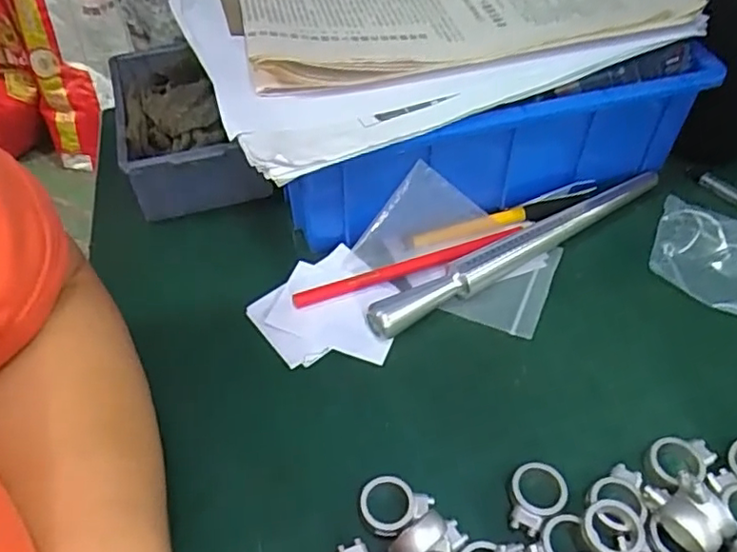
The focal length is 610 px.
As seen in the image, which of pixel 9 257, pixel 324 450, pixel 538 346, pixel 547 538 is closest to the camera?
pixel 9 257

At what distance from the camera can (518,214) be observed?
1.342 feet

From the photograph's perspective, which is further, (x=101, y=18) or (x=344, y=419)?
(x=101, y=18)

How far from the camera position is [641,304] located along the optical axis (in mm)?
366

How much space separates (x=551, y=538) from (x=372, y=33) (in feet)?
0.968

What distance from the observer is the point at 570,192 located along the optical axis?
40.2 centimetres

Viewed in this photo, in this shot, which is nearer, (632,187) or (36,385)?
(36,385)

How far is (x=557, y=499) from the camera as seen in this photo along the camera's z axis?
0.928 feet

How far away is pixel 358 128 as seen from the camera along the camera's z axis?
339mm

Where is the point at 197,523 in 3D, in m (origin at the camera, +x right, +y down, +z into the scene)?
(-0.080, 0.116, 0.287)

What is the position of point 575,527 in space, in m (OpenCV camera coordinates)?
(0.093, 0.113, 0.276)

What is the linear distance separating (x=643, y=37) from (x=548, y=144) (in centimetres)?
8.0

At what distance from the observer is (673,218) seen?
1.287 ft

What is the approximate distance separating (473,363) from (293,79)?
0.196 metres

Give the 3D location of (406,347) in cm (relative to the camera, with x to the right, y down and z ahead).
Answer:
(2.2, 4.2, 35.6)

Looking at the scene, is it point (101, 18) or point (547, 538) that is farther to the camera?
point (101, 18)

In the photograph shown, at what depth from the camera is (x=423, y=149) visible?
1.146ft

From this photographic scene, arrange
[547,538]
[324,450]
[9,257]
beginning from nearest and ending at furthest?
[9,257] → [547,538] → [324,450]

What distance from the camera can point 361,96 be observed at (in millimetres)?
365

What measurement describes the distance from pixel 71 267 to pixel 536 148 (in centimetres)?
27.1

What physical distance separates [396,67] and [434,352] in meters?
0.169

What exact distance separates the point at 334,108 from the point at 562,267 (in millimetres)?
171

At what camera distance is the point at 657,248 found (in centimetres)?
38.5
